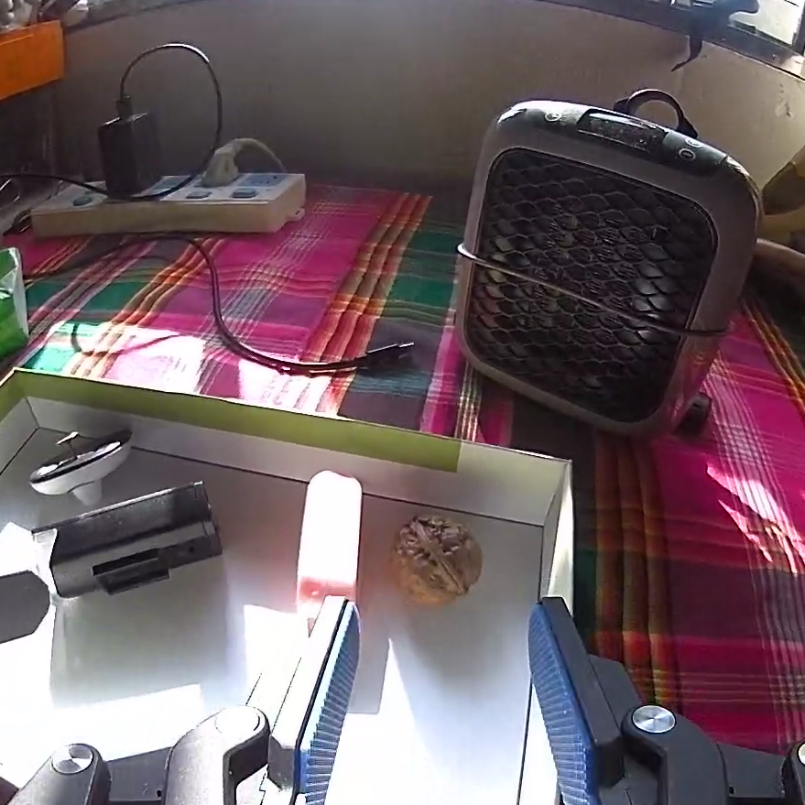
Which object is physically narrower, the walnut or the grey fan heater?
walnut
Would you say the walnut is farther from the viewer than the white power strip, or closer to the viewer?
closer
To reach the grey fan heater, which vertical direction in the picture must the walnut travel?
up
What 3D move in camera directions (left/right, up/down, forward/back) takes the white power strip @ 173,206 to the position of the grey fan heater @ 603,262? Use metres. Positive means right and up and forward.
(0.266, -0.125, -0.169)
